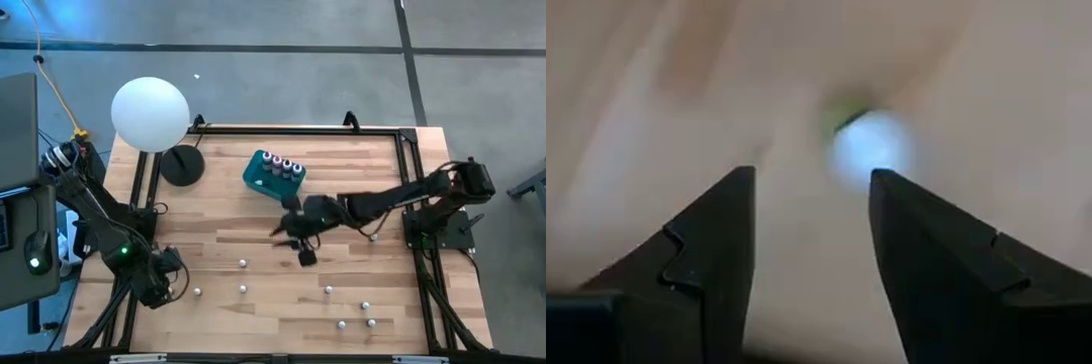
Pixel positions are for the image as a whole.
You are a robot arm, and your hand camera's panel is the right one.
claw tip to the bottle located at (869, 146) distance: 3.2 inches
